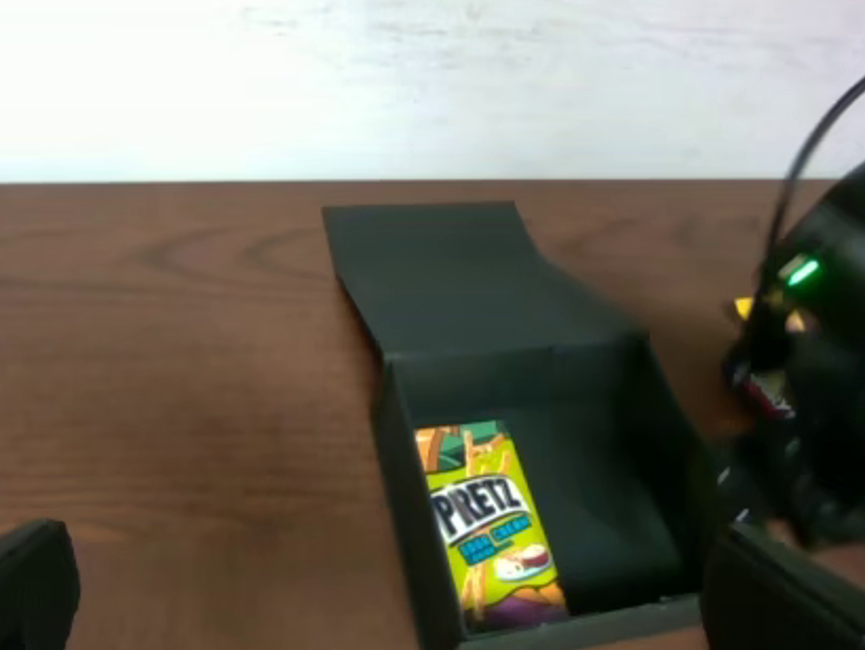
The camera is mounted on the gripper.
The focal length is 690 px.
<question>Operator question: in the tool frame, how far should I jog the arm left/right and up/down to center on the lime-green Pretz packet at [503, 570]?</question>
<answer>Shift 7.3cm right and 25.3cm down.</answer>
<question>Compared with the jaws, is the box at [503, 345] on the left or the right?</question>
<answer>Right for the box at [503, 345].</answer>
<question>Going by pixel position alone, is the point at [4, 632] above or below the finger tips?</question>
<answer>In the picture, the point at [4, 632] is below the finger tips.</answer>
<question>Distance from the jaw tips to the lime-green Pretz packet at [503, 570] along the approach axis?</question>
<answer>About 23.8cm, forward only.</answer>
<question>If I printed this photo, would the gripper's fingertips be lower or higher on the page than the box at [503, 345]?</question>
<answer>In the photo, the gripper's fingertips appear lower than the box at [503, 345].</answer>
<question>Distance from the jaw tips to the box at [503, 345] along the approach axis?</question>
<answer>The box at [503, 345] is 35.2cm ahead.</answer>
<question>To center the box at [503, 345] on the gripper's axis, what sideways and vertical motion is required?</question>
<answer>You'd move 8.3cm right and 15.7cm down.</answer>
